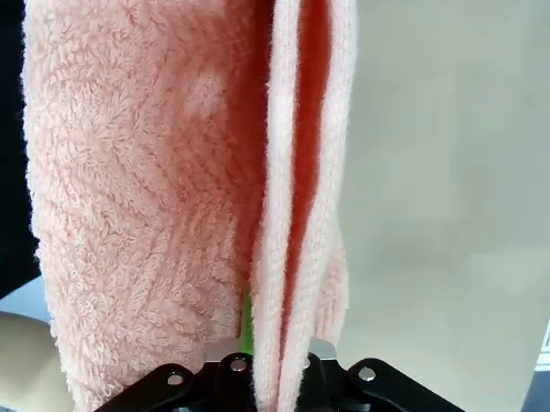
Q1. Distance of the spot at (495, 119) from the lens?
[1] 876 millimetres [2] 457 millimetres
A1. 2

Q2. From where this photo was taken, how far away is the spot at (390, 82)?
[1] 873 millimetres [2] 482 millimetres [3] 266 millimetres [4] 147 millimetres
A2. 2

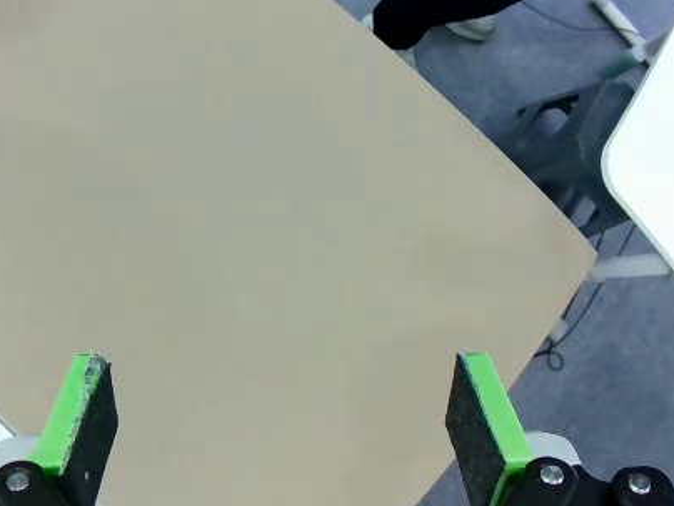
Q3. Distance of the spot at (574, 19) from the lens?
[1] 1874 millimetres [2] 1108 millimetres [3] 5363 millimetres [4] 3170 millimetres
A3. 1

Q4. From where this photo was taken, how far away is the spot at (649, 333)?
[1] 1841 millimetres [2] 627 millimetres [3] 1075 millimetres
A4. 1

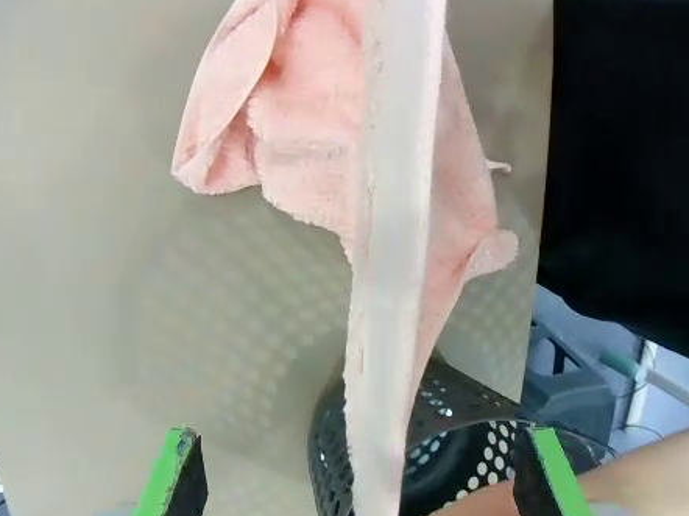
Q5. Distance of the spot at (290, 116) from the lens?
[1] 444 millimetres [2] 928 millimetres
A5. 1

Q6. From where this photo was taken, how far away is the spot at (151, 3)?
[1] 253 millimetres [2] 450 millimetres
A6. 2

